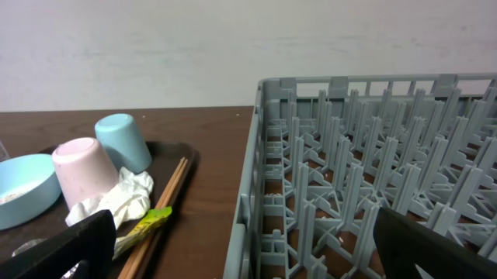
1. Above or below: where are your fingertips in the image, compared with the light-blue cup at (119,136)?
Below
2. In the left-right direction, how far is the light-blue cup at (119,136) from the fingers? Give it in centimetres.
Left by 18.8 centimetres
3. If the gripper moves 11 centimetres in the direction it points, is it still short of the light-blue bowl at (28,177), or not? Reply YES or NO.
YES
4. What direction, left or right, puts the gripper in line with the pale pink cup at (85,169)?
Left
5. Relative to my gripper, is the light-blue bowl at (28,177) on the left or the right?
Left
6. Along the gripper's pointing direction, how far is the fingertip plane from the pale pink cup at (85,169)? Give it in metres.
0.190 metres
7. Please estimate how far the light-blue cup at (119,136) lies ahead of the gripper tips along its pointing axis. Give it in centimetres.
26.4 centimetres
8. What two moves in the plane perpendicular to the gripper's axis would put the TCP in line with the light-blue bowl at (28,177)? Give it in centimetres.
Left by 33.4 centimetres, down by 14.1 centimetres
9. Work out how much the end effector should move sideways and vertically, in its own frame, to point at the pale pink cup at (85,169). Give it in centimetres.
Left by 19.8 centimetres, down by 9.1 centimetres
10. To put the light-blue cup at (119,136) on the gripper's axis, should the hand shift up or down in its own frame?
Down
